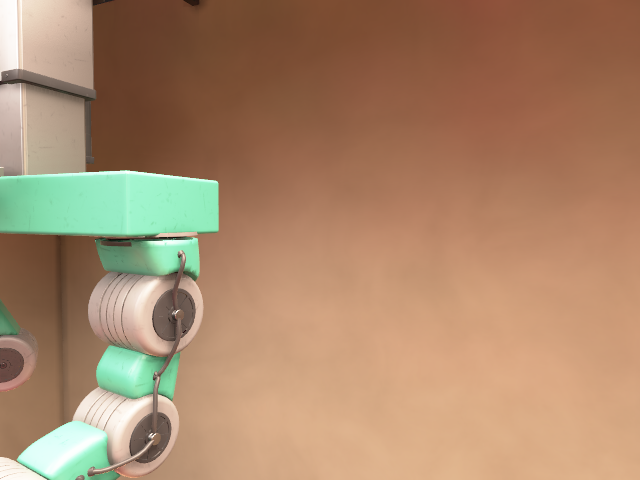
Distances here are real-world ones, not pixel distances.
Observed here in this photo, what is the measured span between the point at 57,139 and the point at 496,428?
1.558 meters

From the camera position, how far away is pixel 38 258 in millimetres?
2391

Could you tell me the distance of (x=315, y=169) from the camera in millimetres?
1858

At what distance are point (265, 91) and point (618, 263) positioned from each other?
4.630 ft

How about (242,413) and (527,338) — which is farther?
(242,413)

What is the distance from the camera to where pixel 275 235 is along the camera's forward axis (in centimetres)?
194.6

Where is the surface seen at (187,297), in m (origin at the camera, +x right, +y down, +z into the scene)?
(-0.184, 0.080, 0.659)

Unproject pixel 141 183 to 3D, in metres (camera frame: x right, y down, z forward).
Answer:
(-0.219, -0.069, 0.581)

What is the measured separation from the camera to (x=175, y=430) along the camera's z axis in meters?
0.659

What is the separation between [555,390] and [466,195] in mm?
696

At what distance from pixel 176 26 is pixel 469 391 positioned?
194.1 centimetres

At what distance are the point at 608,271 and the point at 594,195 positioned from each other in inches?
9.36

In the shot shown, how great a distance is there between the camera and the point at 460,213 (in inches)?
64.29

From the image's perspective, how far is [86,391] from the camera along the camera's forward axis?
8.077 ft

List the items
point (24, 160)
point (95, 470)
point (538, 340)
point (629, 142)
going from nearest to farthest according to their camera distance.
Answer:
point (95, 470) < point (24, 160) < point (629, 142) < point (538, 340)

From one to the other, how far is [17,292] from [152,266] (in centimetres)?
211.1

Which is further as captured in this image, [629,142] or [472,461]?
[472,461]

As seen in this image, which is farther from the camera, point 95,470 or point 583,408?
point 583,408

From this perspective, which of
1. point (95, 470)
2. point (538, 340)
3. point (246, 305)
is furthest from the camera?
point (246, 305)

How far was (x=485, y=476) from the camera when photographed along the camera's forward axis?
1.635 m

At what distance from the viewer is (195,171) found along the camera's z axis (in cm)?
210.5

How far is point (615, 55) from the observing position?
1.424 meters

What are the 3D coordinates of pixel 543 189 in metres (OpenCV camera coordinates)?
(0.719, -0.162, 1.521)
